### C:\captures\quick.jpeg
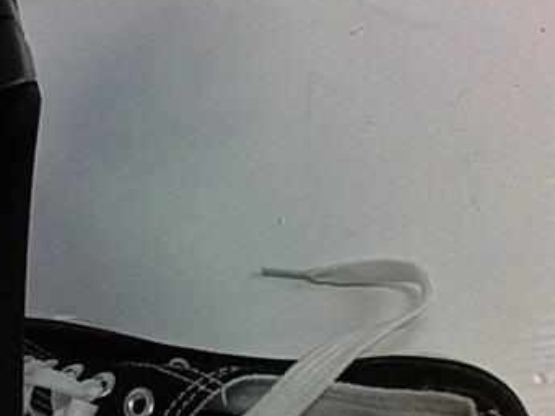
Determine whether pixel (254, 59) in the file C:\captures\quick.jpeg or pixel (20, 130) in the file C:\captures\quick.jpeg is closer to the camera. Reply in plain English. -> Depth-wise, of pixel (254, 59) in the file C:\captures\quick.jpeg and pixel (20, 130) in the file C:\captures\quick.jpeg, the nearer is pixel (20, 130) in the file C:\captures\quick.jpeg.
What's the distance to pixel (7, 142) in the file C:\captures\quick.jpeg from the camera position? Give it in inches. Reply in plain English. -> Along the camera's viewing axis, pixel (7, 142) in the file C:\captures\quick.jpeg is 3.3 inches out.
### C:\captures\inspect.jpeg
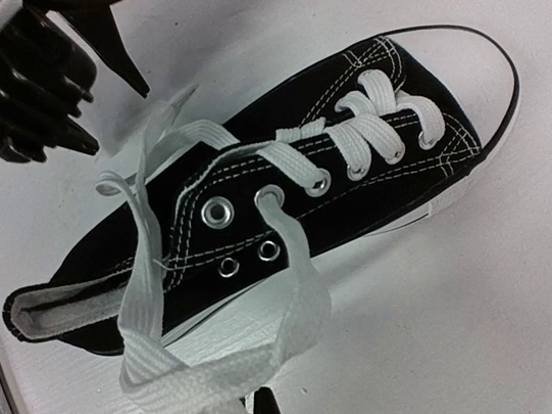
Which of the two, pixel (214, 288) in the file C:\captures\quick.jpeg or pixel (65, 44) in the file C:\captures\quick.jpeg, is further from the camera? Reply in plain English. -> Between pixel (214, 288) in the file C:\captures\quick.jpeg and pixel (65, 44) in the file C:\captures\quick.jpeg, the object deeper in the scene is pixel (65, 44) in the file C:\captures\quick.jpeg.
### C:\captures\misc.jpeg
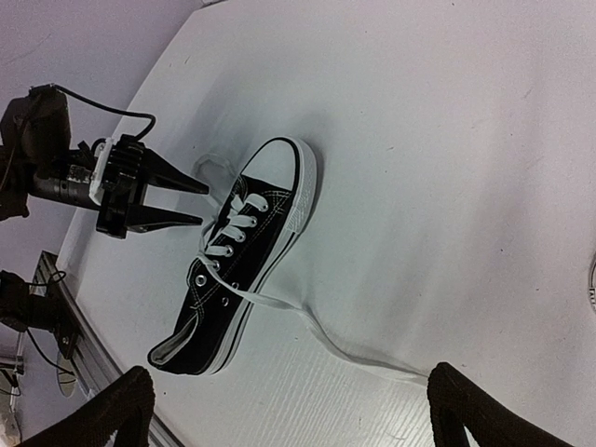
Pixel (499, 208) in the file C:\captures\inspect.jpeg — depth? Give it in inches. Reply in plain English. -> The camera sees pixel (499, 208) in the file C:\captures\inspect.jpeg at a depth of 6.0 inches.
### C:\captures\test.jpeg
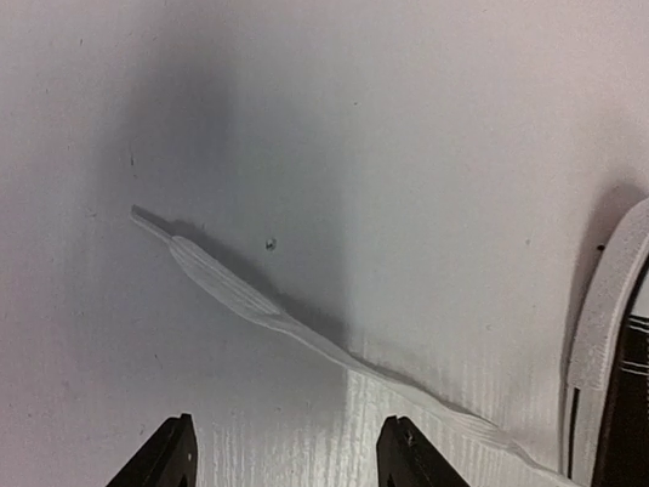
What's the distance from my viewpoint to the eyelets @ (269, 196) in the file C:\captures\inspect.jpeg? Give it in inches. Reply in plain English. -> The camera is separated from the eyelets @ (269, 196) in the file C:\captures\inspect.jpeg by 4.3 inches.
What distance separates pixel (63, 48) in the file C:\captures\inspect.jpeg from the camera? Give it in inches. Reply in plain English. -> Pixel (63, 48) in the file C:\captures\inspect.jpeg sits 2.6 inches from the camera.
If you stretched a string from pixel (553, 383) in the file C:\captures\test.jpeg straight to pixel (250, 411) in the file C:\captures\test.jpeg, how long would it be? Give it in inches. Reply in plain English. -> The straight-line distance between pixel (553, 383) in the file C:\captures\test.jpeg and pixel (250, 411) in the file C:\captures\test.jpeg is 5.3 inches.
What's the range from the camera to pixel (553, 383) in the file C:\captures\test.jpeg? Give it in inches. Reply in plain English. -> The depth at pixel (553, 383) in the file C:\captures\test.jpeg is 6.4 inches.
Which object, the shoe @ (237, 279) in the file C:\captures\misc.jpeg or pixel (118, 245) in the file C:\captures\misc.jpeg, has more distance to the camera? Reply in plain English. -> Of the shoe @ (237, 279) in the file C:\captures\misc.jpeg and pixel (118, 245) in the file C:\captures\misc.jpeg, the one sitting further away is pixel (118, 245) in the file C:\captures\misc.jpeg.
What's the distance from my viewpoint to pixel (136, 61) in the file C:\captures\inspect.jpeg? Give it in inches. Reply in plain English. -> The camera sees pixel (136, 61) in the file C:\captures\inspect.jpeg at a depth of 8.3 inches.
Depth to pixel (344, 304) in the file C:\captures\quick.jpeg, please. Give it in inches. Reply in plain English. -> Relative to the camera, pixel (344, 304) in the file C:\captures\quick.jpeg sits at a depth of 7.3 inches.
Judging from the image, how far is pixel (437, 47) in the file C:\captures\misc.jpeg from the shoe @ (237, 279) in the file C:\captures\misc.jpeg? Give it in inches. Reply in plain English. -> The Euclidean distance from pixel (437, 47) in the file C:\captures\misc.jpeg to the shoe @ (237, 279) in the file C:\captures\misc.jpeg measures 12.5 inches.
